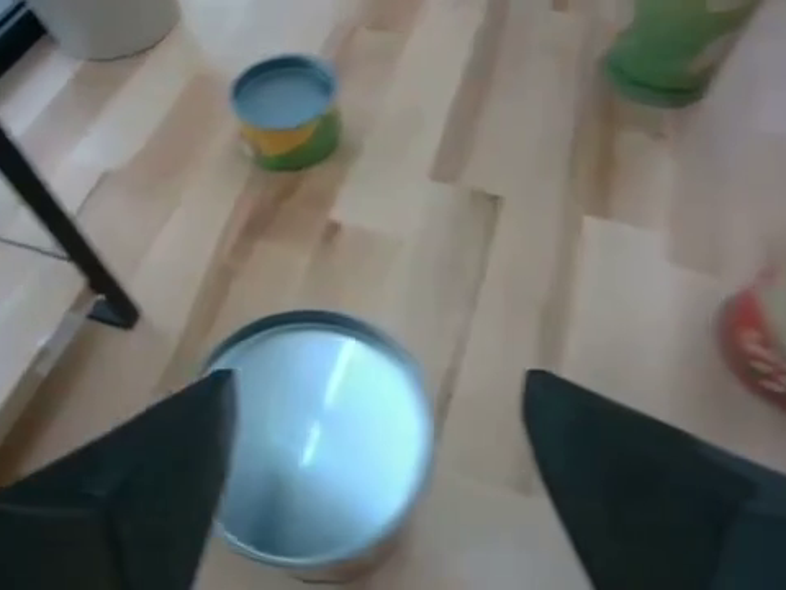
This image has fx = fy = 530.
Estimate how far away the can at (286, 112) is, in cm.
32.4
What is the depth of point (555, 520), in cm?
21.2
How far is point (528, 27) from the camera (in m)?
0.38
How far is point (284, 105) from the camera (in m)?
0.30
